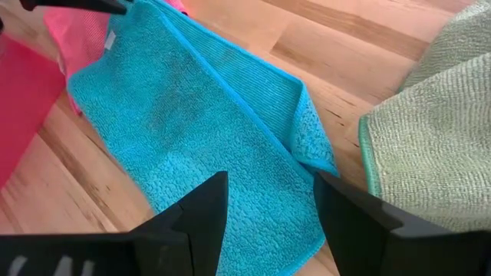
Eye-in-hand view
Input: Placing a thin print of this photo face up on a lightbox and looking down, which side would the hot pink towel at (31, 77) appear on: left or right?
Output: left
Input: With the camera turning leftward, would whatever is at the centre of the current view leave the shot earlier or later than the hot pink towel at (31, 77)?
Output: earlier
